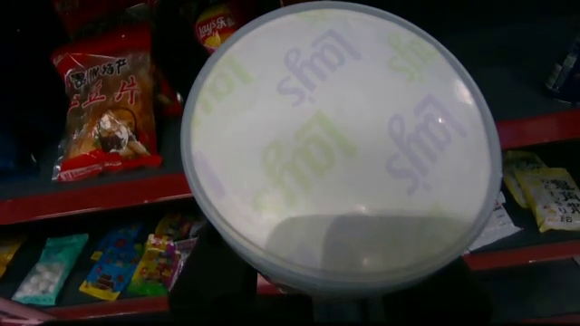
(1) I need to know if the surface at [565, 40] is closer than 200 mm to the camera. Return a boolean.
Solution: False
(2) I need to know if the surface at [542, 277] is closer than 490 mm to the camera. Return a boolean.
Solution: False
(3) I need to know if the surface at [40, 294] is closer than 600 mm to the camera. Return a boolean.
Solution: False
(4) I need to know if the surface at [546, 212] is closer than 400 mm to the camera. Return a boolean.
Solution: False
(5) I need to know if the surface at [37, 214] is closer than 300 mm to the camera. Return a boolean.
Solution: False
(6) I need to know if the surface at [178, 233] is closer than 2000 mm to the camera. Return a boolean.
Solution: True
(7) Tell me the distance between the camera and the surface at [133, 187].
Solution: 458 mm.
